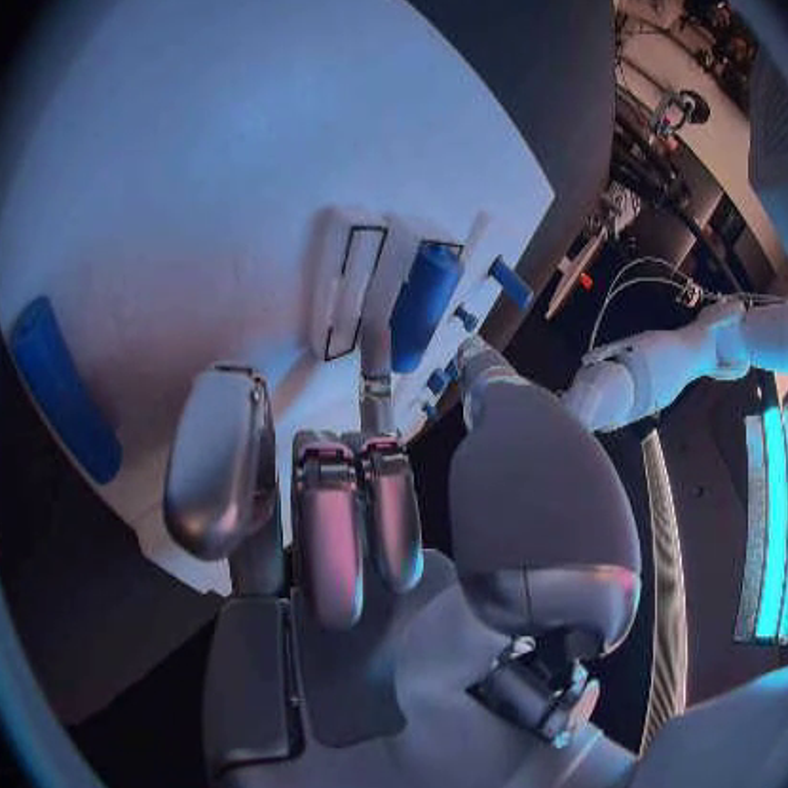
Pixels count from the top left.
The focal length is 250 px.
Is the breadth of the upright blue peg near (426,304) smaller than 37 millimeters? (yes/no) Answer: Yes
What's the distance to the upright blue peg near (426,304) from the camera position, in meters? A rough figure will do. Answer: ~0.12 meters
